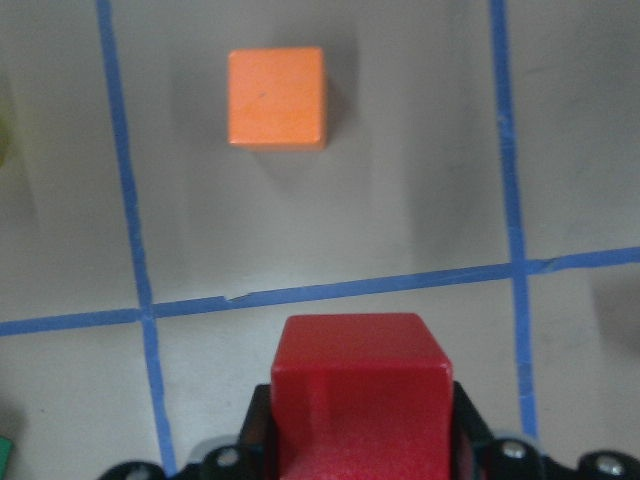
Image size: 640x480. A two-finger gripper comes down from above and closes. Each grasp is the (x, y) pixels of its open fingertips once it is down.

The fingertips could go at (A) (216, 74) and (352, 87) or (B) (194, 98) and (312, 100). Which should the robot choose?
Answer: A

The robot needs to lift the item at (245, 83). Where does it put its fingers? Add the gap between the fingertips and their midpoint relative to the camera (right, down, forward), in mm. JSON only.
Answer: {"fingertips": [[225, 107], [343, 106]], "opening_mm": 71, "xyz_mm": [-25, -78, 276]}

